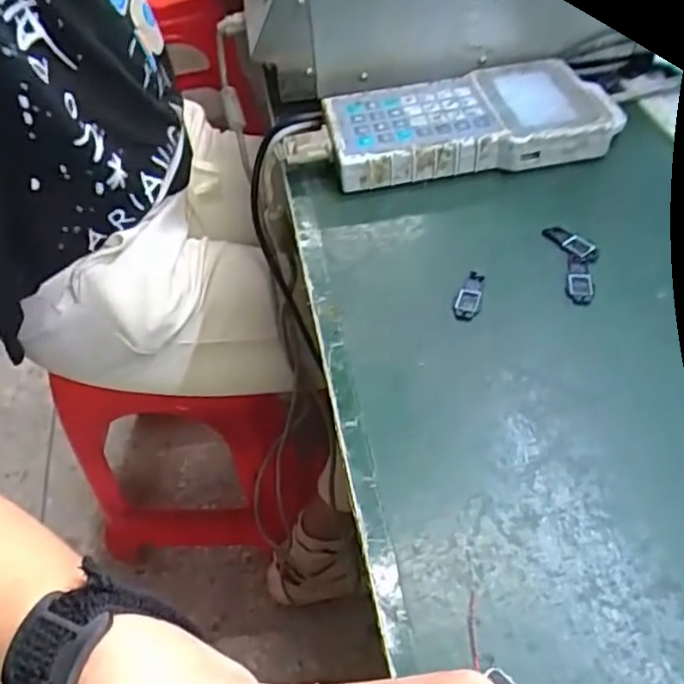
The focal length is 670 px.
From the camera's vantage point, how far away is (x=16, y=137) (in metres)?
0.53

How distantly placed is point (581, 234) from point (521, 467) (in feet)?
0.63

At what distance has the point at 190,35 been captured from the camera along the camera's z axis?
1.52 m

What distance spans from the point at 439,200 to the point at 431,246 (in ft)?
0.18

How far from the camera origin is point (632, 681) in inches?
10.89

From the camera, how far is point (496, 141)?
491mm

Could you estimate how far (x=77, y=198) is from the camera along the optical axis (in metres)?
0.59

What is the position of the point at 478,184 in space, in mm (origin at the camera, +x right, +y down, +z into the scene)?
(101, -117, 501)

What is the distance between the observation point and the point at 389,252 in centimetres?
45.8

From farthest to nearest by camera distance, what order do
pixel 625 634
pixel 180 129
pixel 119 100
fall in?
pixel 180 129
pixel 119 100
pixel 625 634

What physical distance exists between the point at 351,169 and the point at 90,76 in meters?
0.28

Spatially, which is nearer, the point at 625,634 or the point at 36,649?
the point at 36,649

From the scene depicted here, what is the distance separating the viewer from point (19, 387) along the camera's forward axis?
130.0 centimetres

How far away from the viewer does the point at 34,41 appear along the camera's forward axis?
1.740 feet

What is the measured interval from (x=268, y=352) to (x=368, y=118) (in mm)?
286

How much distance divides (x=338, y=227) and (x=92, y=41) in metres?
0.31

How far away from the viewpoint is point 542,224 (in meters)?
0.46

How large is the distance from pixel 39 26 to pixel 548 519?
0.52m

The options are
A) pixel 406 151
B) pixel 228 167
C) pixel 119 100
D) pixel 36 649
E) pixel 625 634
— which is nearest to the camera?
pixel 36 649

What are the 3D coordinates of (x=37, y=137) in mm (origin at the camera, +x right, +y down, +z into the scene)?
(-240, -161, 530)

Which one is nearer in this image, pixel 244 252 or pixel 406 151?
pixel 406 151

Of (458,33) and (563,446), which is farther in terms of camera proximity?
(458,33)

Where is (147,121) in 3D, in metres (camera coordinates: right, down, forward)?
(-0.190, -0.215, 0.656)
